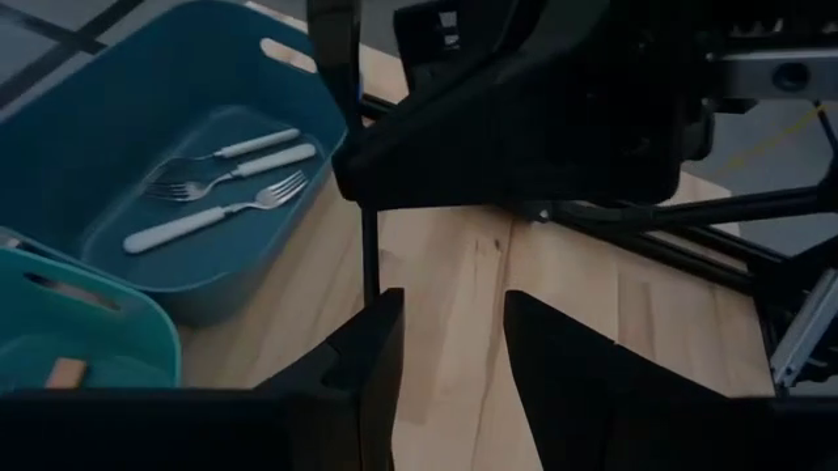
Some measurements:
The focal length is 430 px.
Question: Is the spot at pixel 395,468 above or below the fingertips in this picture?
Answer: Below.

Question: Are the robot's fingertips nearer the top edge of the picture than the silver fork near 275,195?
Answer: No.

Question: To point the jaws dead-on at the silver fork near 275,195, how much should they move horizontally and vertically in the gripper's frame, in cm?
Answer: Left: 15.9 centimetres and down: 4.8 centimetres.

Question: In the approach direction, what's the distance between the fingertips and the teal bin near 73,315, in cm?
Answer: 15.9 centimetres.

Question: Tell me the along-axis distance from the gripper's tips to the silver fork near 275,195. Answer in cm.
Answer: 31.9 centimetres.

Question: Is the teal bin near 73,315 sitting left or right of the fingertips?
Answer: Left.

